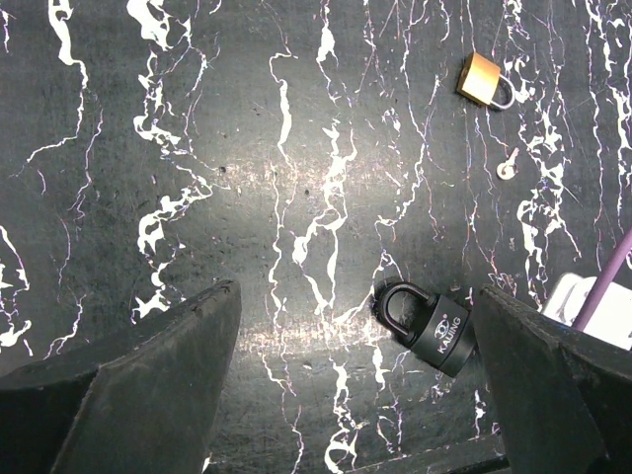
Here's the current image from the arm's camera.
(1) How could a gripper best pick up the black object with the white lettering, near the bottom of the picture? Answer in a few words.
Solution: Grip its solid body firmly across the sides
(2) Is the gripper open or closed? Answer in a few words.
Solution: It is open
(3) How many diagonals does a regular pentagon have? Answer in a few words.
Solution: Five diagonals
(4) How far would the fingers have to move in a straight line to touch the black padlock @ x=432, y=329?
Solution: Roughly 0.207m
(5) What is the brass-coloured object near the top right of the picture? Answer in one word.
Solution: Padlock
